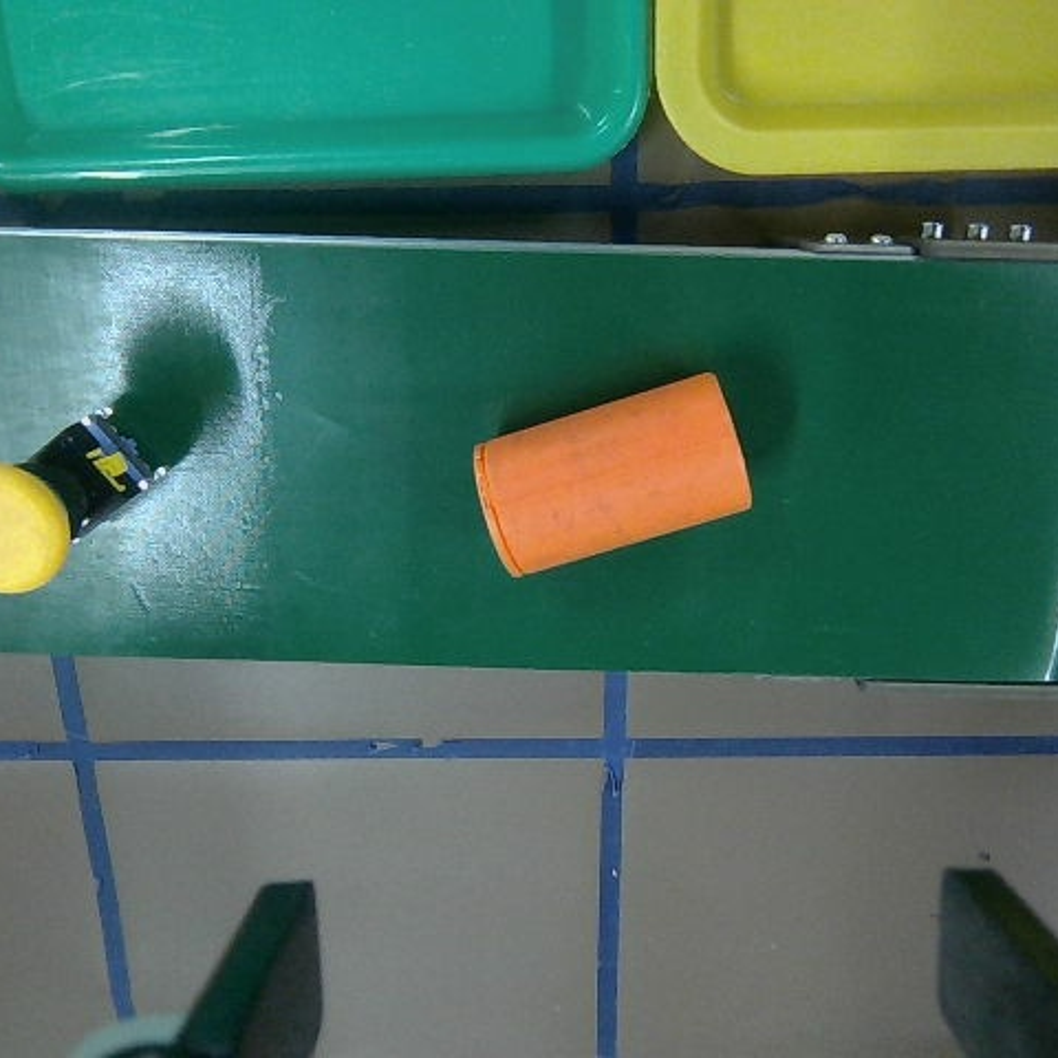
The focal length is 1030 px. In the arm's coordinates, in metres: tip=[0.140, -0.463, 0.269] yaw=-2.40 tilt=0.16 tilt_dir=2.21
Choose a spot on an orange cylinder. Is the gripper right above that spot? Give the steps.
Orange cylinder: pixel (638, 468)
Going straight down, the gripper lands at: (592, 557)
Error right in the picture ≈ 0.014 m
Error up in the picture ≈ 0.030 m
Picture right, in the arm's axes = (cos(yaw), sin(yaw)) = (cos(-2.40), sin(-2.40)) = (-0.737, -0.675)
Picture up, in the arm's axes = (-sin(yaw), cos(yaw)) = (0.675, -0.737)
Move = error right × picture right + error up × picture up = 0.014 × (-0.737, -0.675) + 0.030 × (0.675, -0.737) = (0.010, -0.032) m
New position = tip + move = (0.140, -0.463) + (0.010, -0.032) = (0.150, -0.495) m
Length of the move = √(0.010² + (-0.032)²) = 0.034 m
Lined up (within 0.02 m)? 0.034 ≥ 0.02, so no
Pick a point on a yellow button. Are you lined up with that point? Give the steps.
Yellow button: pixel (1, 527)
Going straight down, the gripper lands at: (592, 557)
Error right in the picture ≈ -0.172 m
Error up in the picture ≈ 0.022 m
Picture right, in the arm's axes = (cos(yaw), sin(yaw)) = (cos(-2.40), sin(-2.40)) = (-0.737, -0.675)
Picture up, in the arm's axes = (-sin(yaw), cos(yaw)) = (0.675, -0.737)
Move = error right × picture right + error up × picture up = -0.172 × (-0.737, -0.675) + 0.022 × (0.675, -0.737) = (0.142, 0.100) m
New position = tip + move = (0.140, -0.463) + (0.142, 0.100) = (0.282, -0.363) m
Length of the move = √(0.142² + 0.100²) = 0.174 m
Lined up (within 0.02 m)? 0.174 ≥ 0.02, so no
